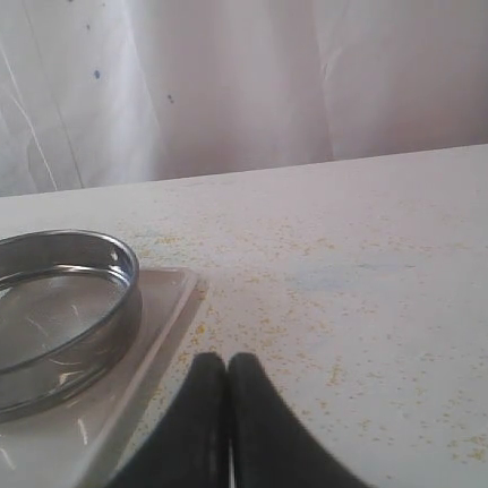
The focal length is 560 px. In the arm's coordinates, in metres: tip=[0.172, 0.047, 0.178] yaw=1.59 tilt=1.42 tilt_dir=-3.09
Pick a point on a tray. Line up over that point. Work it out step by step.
Tray: at (25, 467)
Going straight down, the gripper lands: below the image
Error right in the image ≈ -0.152 m
Error up in the image ≈ 0.154 m
Image right, in the arm's axes = (cos(yaw), sin(yaw)) = (cos(1.59), sin(1.59)) = (-0.019, 1.000)
Image up, in the arm's axes = (-sin(yaw), cos(yaw)) = (-1.000, -0.019)
Move = error right × image right + error up × image up = -0.152 × (-0.019, 1.000) + 0.154 × (-1.000, -0.019) = (-0.151, -0.155) m
Goal = tip + move = (0.172, 0.047) + (-0.151, -0.155) = (0.021, -0.108) m
Length of the move = √((-0.151)² + (-0.155)²) = 0.216 m
Lined up already (within 0.02 m)? 0.216 ≥ 0.02, so no
